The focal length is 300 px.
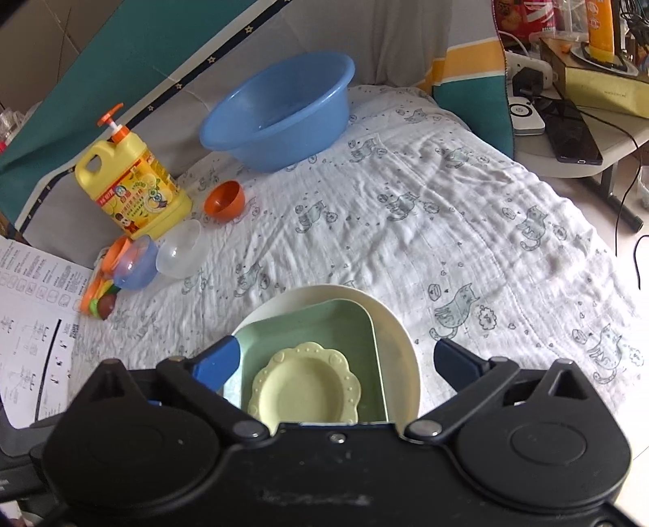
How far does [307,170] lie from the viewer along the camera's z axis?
421 millimetres

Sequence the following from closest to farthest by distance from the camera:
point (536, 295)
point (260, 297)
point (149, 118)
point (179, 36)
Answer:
1. point (536, 295)
2. point (260, 297)
3. point (179, 36)
4. point (149, 118)

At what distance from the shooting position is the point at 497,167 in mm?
290

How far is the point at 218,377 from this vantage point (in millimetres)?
104

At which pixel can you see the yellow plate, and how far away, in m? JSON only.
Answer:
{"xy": [306, 391], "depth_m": 0.224}

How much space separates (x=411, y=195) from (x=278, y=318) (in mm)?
189

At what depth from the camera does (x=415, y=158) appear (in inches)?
13.72

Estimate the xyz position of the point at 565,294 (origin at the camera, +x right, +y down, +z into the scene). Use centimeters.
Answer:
(18.2, 2.1, 18.8)

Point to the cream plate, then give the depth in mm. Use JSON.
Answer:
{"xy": [402, 345], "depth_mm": 203}

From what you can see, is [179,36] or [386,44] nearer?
[179,36]

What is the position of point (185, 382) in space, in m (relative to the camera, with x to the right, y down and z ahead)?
(-0.042, 0.032, 0.072)

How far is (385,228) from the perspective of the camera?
0.297 meters

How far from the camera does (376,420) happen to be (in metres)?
0.184

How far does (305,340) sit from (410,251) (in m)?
0.122

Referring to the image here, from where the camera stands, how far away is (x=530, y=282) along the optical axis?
0.207 meters

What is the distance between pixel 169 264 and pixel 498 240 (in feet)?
1.362

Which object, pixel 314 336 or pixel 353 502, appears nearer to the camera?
pixel 353 502

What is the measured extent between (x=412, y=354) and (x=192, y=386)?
15.6cm

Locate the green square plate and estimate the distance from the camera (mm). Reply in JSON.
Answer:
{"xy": [308, 328], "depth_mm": 257}

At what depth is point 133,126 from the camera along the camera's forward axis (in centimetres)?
52.1
